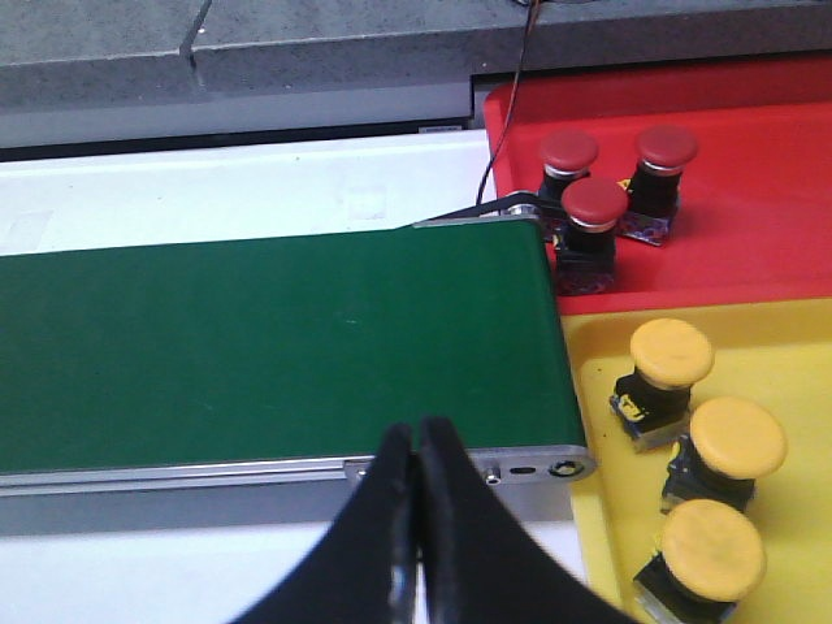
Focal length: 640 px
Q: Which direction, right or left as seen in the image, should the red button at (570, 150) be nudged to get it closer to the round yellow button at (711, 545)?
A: Right.
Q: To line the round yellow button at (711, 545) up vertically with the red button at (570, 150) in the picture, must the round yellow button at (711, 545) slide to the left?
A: Yes.
